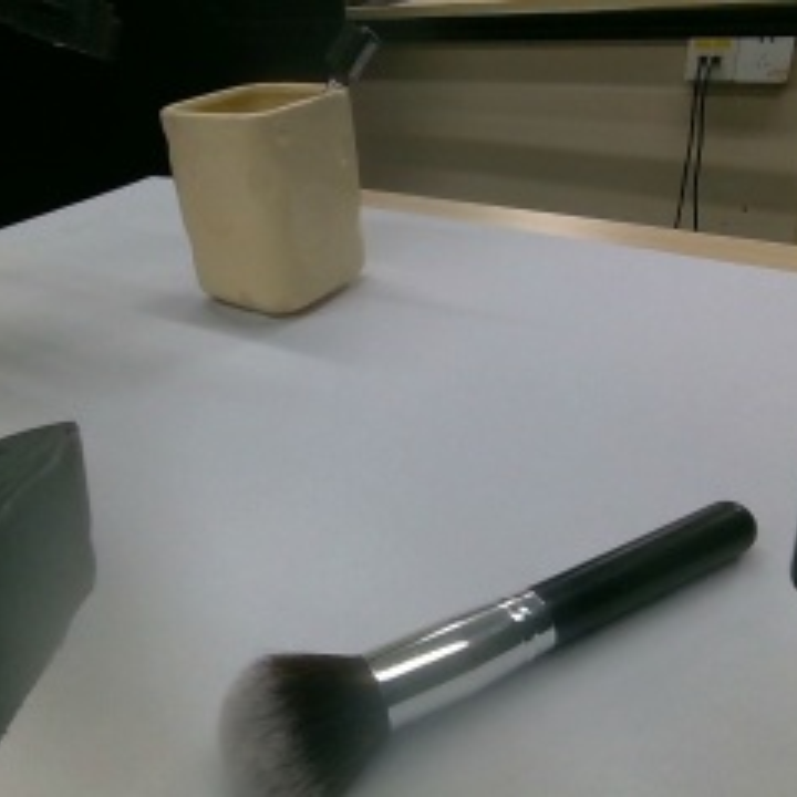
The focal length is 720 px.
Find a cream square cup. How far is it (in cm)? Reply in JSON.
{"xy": [260, 137], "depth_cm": 34.3}
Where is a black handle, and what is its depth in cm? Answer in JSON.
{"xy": [655, 562], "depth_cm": 20.4}
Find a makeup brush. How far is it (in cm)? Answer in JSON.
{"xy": [313, 705], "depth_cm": 16.3}
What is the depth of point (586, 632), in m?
0.196
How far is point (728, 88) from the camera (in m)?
1.280
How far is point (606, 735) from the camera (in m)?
0.176
